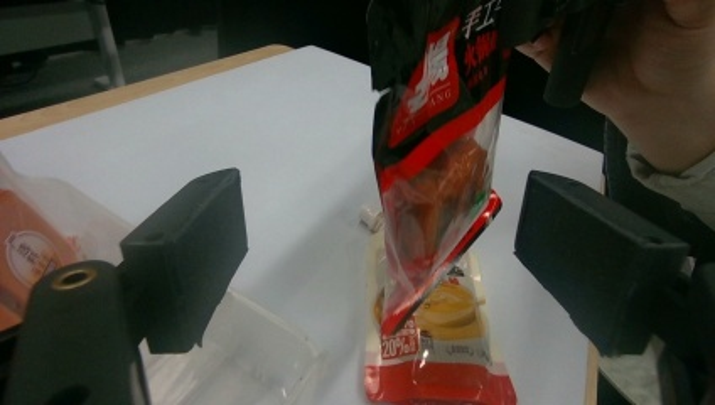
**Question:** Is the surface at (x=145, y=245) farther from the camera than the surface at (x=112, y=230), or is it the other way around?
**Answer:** the surface at (x=112, y=230)

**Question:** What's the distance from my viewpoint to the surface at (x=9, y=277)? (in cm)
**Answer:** ~17.4 cm

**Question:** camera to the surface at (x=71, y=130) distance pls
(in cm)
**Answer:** ~35.6 cm

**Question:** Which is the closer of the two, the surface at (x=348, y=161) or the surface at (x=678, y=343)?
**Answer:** the surface at (x=678, y=343)

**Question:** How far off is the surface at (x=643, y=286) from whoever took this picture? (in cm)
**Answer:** ~6.8 cm

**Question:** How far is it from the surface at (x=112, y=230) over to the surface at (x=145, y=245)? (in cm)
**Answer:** ~18.6 cm

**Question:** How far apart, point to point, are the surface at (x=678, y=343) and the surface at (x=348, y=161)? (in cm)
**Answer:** ~34.7 cm

